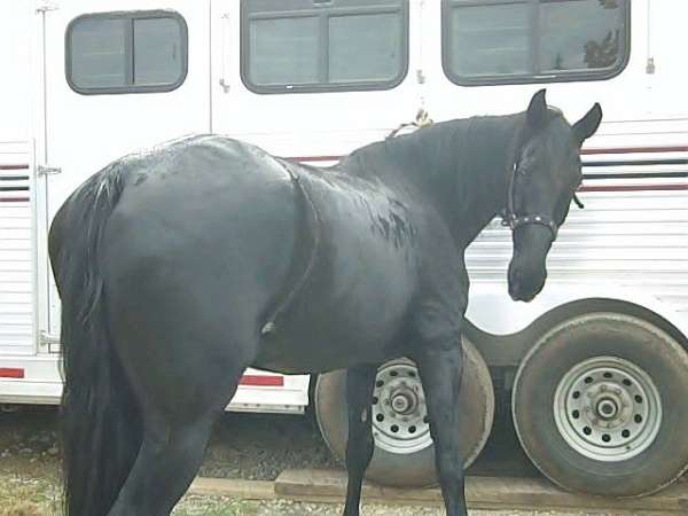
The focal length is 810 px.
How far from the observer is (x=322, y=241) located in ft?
8.15

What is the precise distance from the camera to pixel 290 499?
4.47 meters

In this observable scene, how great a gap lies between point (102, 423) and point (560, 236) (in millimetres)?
2714

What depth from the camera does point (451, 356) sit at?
301 cm

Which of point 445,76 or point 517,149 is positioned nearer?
point 517,149

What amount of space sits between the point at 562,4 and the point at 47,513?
147 inches

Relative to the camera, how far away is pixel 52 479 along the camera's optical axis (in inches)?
188

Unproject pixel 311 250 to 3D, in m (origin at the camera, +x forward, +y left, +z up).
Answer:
(2.45, 0.10, 0.02)

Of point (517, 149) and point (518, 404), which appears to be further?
point (518, 404)

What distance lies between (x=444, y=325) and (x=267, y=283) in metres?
0.87

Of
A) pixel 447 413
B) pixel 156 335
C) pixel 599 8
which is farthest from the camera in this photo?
pixel 599 8

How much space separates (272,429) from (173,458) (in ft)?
10.9

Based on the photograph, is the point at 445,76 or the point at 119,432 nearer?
the point at 119,432

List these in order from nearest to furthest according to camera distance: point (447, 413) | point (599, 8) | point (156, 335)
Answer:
point (156, 335) → point (447, 413) → point (599, 8)

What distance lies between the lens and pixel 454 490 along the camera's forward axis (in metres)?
2.96

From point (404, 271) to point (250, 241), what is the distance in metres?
0.71

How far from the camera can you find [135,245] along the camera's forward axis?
88.7 inches

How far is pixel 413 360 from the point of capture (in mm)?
3078

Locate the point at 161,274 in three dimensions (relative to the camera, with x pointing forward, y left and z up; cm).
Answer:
(223, 51, -5)

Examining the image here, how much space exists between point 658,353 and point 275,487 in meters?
2.18

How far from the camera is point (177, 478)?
2252 mm

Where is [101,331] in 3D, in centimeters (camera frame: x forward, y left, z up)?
(232, 70, -21)

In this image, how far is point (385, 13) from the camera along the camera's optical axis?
14.3 feet
